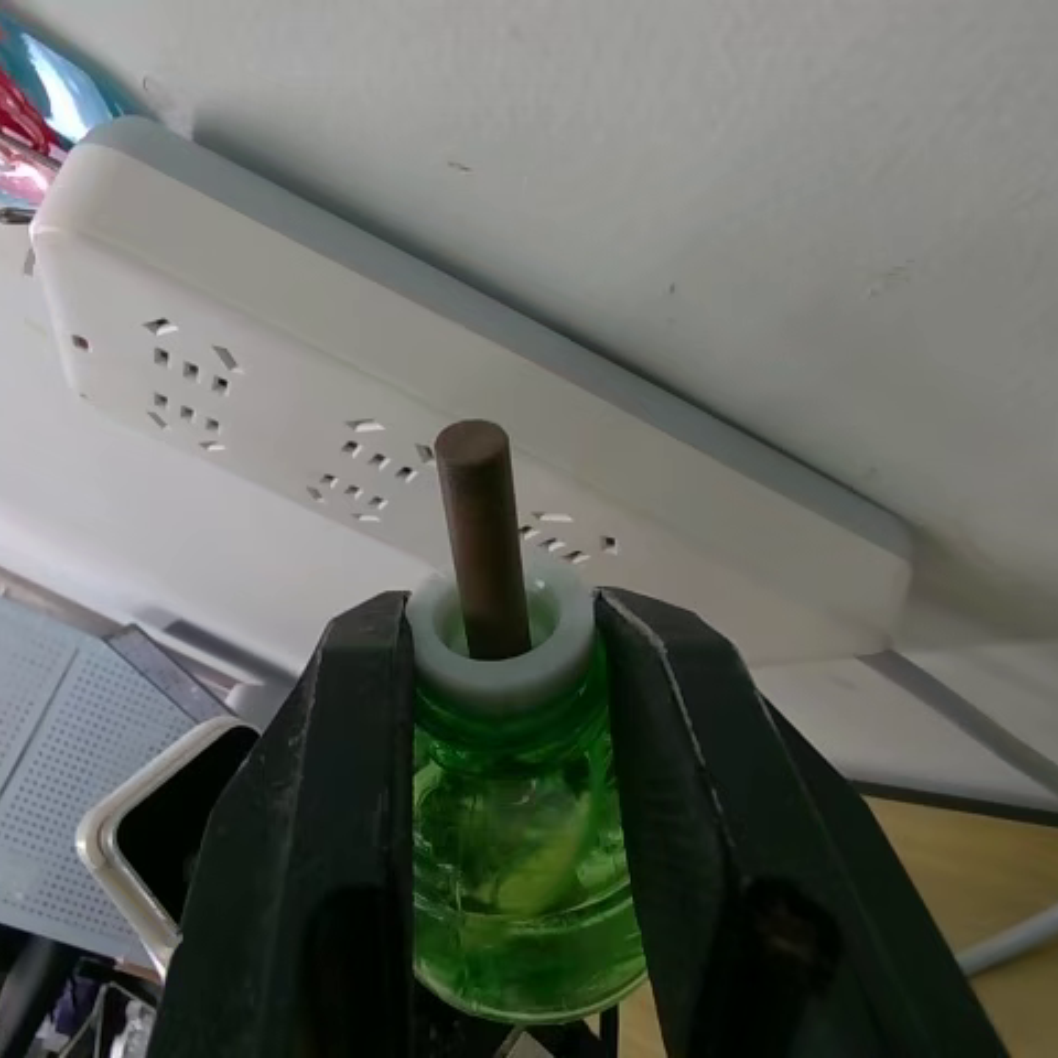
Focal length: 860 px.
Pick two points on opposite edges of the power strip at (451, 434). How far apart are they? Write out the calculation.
Real size ~ 17.5 cm
Edges: (35, 218), (868, 652)
Apparent size = sqrt((868 - 35)**2 + (652 - 218)**2) = 939 px
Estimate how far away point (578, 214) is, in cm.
13.0
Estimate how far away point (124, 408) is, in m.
0.193
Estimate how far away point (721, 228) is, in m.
0.121
